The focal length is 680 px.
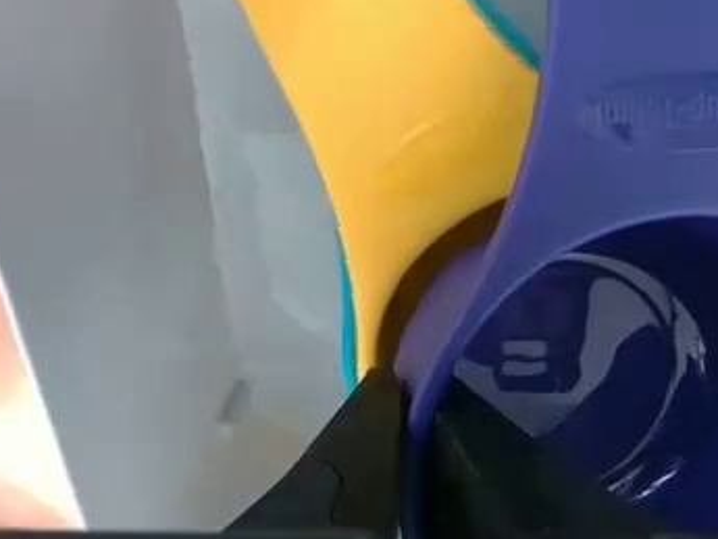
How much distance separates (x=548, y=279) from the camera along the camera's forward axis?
135 millimetres

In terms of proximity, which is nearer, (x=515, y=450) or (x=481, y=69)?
(x=515, y=450)

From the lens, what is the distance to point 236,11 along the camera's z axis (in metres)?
0.168

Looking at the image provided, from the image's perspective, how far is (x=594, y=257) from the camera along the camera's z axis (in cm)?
13.5

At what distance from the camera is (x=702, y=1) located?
95mm

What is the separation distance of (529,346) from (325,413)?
10.2cm

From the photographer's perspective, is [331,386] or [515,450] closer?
[515,450]

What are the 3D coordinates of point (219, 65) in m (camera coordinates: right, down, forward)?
(-0.036, -0.053, 0.175)

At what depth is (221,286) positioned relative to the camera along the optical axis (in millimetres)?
202

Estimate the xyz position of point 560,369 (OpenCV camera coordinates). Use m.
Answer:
(0.040, 0.020, 0.136)

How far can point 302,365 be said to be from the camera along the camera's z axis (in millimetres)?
214

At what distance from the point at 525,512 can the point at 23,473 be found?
234 millimetres

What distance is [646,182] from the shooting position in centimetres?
9.2

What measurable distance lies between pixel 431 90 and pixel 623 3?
0.035 meters

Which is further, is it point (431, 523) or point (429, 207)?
point (429, 207)

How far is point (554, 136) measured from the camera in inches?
3.62

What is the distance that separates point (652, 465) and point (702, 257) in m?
0.043

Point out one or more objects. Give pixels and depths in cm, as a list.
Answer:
- yellow-orange cup [365, 82]: 12.1 cm
- purple cup [667, 352]: 13.7 cm
